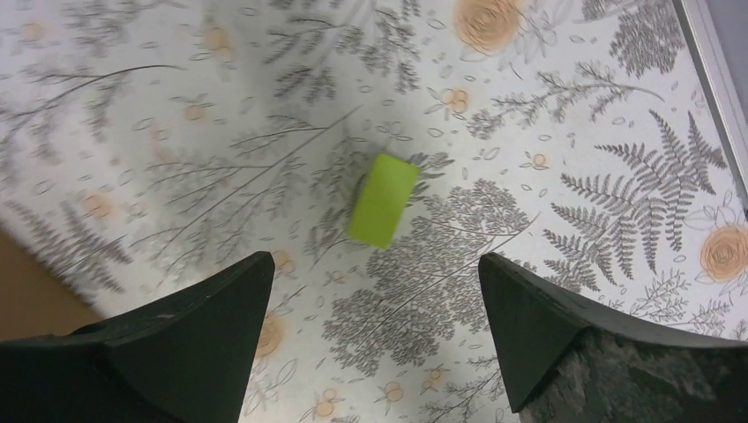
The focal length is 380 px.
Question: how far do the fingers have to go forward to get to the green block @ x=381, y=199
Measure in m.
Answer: 0.060

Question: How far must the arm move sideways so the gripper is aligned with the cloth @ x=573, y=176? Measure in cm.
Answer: right: 12.9

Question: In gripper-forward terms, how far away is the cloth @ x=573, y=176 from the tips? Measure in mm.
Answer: 98

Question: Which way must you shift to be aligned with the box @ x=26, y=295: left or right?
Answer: left

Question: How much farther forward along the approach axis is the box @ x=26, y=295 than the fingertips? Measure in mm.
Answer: 12

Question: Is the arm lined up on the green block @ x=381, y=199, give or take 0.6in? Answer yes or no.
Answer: No

